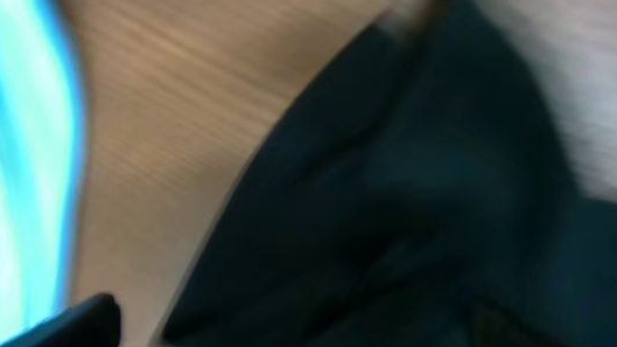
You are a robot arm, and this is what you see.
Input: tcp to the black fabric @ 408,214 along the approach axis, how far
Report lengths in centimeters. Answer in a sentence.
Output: Along the gripper's pointing direction, the black fabric @ 408,214 lies ahead of the fingertips by 7.0 cm.
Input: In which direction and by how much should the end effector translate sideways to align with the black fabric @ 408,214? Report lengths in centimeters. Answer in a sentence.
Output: Measured left/right from the fingertips, the black fabric @ 408,214 sits 4.9 cm to the right.
